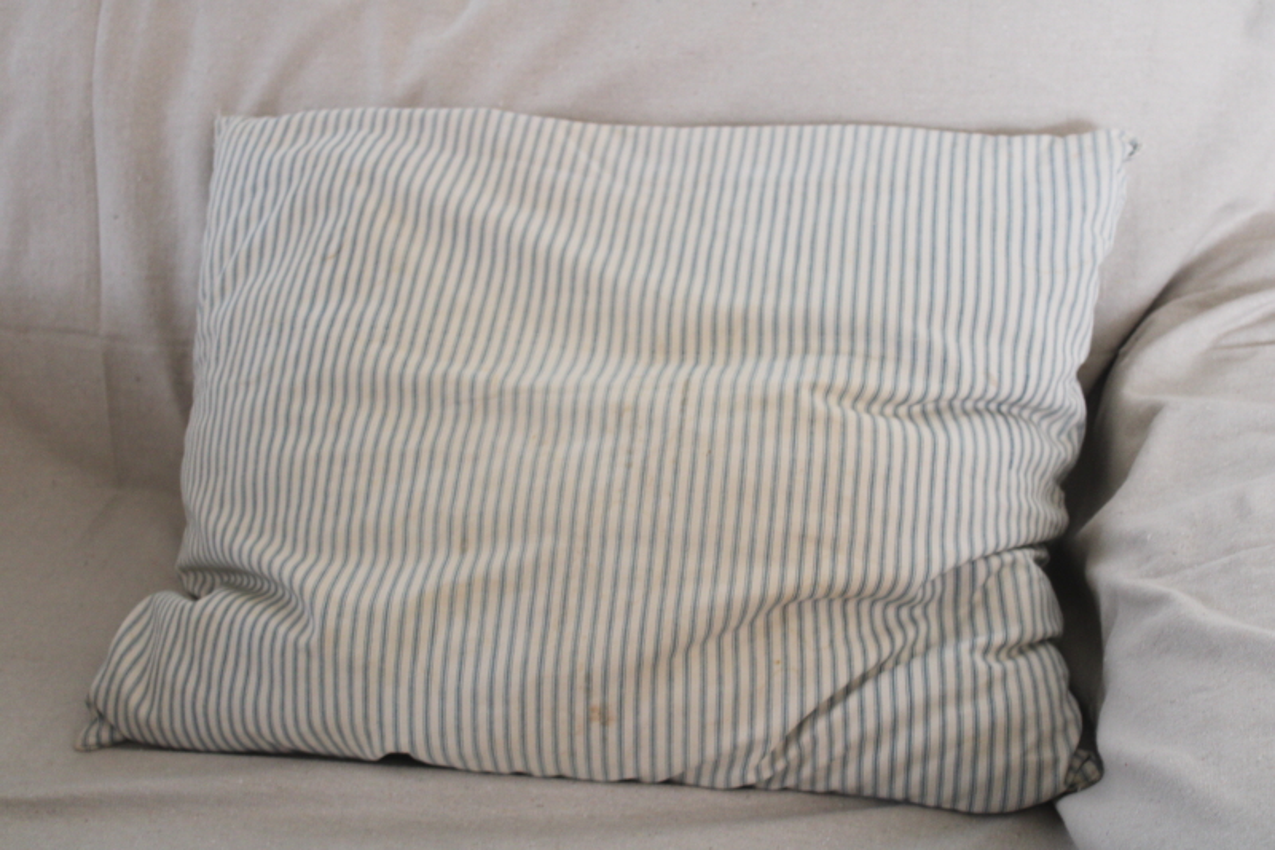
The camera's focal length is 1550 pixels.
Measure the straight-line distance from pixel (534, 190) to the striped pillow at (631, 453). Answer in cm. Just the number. 20.6
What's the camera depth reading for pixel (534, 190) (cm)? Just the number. 101.4
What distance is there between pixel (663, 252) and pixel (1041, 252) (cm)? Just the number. 23.4
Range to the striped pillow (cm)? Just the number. 91.8
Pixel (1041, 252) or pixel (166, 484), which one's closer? pixel (1041, 252)
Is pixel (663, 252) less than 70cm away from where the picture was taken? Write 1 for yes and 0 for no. 0
